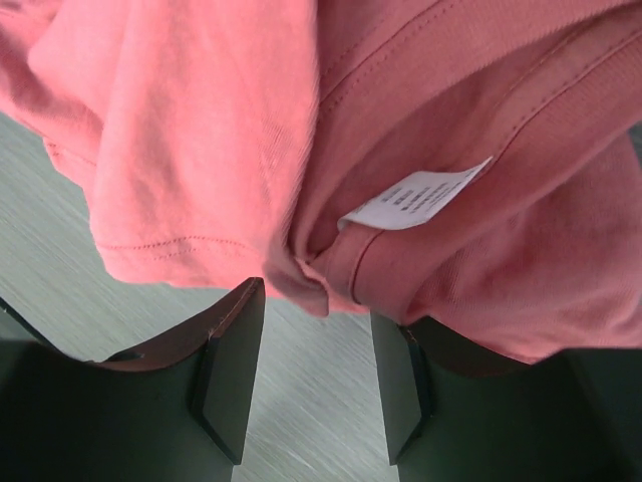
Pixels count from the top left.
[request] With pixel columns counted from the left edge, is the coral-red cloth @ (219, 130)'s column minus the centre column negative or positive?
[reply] negative
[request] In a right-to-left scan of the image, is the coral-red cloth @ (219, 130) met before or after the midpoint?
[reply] after
